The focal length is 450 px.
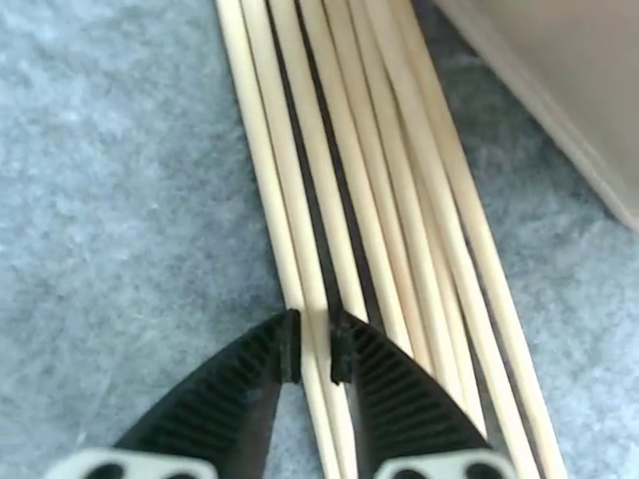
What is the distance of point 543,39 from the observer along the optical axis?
3.98 inches

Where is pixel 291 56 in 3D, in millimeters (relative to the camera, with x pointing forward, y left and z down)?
(112, 10, -46)

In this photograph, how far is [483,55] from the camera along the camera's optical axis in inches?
4.64

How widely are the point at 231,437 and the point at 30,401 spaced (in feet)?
0.251

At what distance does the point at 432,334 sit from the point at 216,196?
0.070m

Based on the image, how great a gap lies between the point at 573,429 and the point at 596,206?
6.7cm

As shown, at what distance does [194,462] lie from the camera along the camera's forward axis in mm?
75

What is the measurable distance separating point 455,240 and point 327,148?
4.1 cm

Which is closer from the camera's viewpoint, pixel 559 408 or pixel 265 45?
pixel 265 45

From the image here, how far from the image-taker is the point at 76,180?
0.117m

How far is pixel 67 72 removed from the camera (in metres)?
0.114

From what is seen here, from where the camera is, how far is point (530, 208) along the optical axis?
0.416ft

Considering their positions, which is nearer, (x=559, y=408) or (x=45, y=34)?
(x=45, y=34)

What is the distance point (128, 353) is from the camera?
0.405 ft

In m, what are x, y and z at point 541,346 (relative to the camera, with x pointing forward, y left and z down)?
(0.132, -0.061, 0.031)

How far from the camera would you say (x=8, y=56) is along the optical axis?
4.45 inches

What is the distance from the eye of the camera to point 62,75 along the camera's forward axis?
11.4 cm

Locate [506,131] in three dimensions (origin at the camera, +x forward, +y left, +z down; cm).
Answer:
(12.4, -4.8, -3.0)

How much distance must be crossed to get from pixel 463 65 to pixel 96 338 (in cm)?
12.3

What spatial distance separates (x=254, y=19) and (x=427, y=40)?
0.045m
